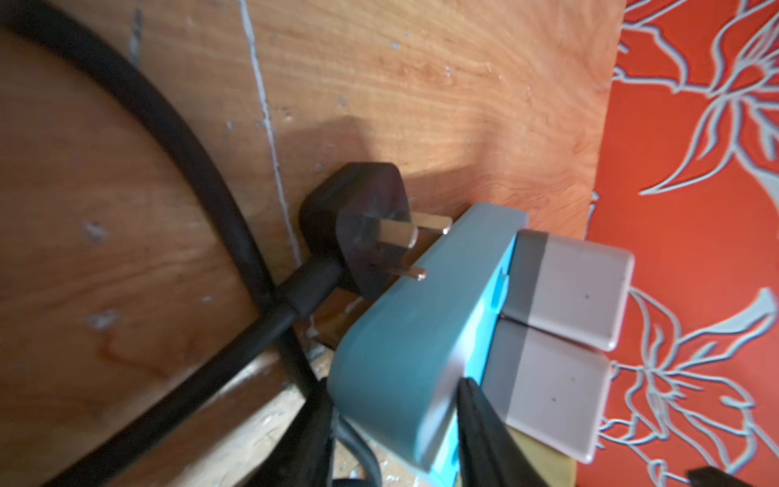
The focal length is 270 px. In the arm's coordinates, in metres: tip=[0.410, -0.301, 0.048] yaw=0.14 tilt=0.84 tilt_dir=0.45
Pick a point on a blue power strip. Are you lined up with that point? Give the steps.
Blue power strip: pixel (422, 328)
Where the gripper would land, going straight down: (393, 390)
Offset right in the picture ≈ 0.001 m
Offset up in the picture ≈ 0.026 m
Picture right, in the arm's axes = (cos(yaw), sin(yaw)) = (cos(0.14), sin(0.14)) = (0.990, 0.140)
Picture up, in the arm's axes = (-sin(yaw), cos(yaw)) = (-0.140, 0.990)
Move = offset right × picture right + offset up × picture up = 0.001 × (0.990, 0.140) + 0.026 × (-0.140, 0.990) = (-0.003, 0.026) m
Goal = tip + move = (0.410, -0.301) + (-0.003, 0.026) = (0.407, -0.275) m
Length of the move = √((-0.003)² + 0.026²) = 0.026 m
Lined up (within 0.02 m)? 0.026 ≥ 0.02, so no
